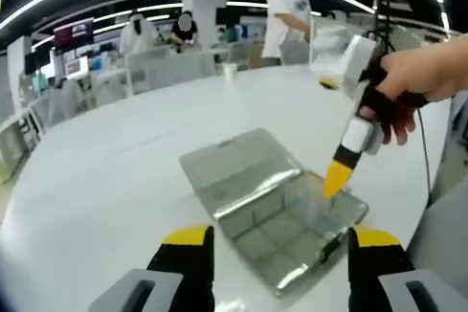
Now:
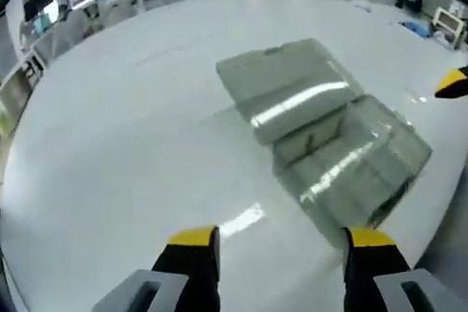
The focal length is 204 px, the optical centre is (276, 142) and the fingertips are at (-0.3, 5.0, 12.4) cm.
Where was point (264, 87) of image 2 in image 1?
[217, 176]
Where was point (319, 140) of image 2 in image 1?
[265, 213]
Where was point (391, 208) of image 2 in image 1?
[334, 263]
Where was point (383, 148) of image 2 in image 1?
[323, 214]
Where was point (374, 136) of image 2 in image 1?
[315, 205]
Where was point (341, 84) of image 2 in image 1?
[284, 165]
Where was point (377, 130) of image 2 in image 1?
[318, 199]
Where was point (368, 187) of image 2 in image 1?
[310, 247]
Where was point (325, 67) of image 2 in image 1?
[272, 153]
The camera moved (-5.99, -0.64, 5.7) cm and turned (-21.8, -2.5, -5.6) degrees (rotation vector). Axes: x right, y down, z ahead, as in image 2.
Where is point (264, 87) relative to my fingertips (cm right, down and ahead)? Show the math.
In image 1: (217, 176)
Lens distortion: too large to triangulate
Depth by eye ≈ 23.3 cm
Right of the camera = (x - centre x) * depth / focal length = (264 - 276) * 23.3 / 204 = -1.4 cm
Down from the camera = (y - centre y) * depth / focal length = (87 - 142) * 23.3 / 204 = -6.3 cm
From the fingertips = (right, down, depth) - fingertips = (-1.4, -6.3, 23.3) - (-0.3, 5.0, 12.4) = (-1.1, -11.3, 10.9) cm
Between the fingers? no
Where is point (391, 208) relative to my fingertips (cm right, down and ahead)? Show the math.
In image 1: (334, 263)
Lens distortion: too large to triangulate
Depth by eye ≈ 15.9 cm
Right of the camera ≈ 10.6 cm
Down from the camera ≈ 6.1 cm
From the fingertips = (right, down, depth) - fingertips = (10.6, 6.1, 15.9) - (-0.3, 5.0, 12.4) = (10.9, 1.1, 3.5) cm
Between the fingers? no
